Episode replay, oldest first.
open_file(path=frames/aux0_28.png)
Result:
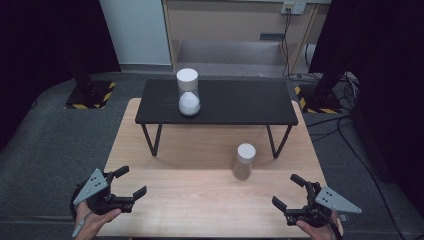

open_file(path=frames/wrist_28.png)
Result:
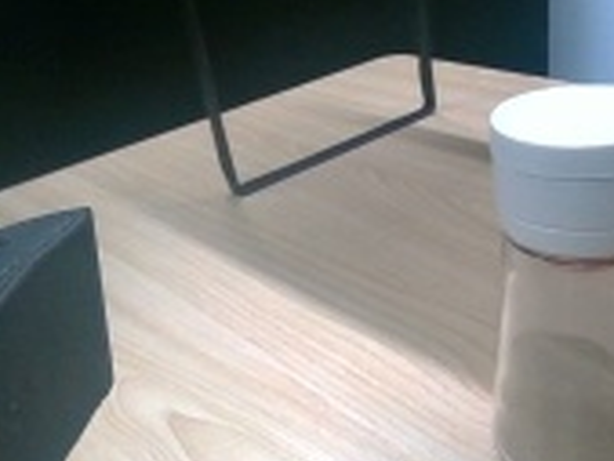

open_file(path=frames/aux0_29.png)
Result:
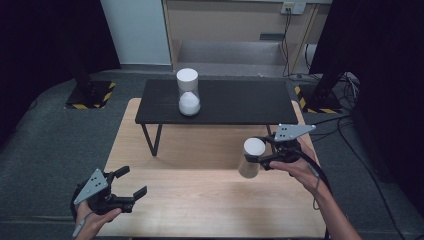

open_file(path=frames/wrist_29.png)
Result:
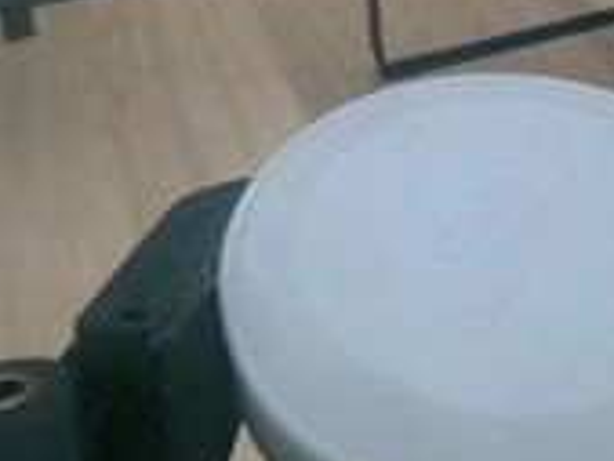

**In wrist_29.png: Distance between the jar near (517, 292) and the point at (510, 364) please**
0.008 m

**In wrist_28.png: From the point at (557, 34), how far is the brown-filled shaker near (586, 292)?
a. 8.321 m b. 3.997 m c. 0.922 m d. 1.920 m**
d

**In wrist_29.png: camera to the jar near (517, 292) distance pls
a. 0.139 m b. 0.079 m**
b

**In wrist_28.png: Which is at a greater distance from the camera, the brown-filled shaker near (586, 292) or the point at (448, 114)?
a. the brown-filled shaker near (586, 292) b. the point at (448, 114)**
b

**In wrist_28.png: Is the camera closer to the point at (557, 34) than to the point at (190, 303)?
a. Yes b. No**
b

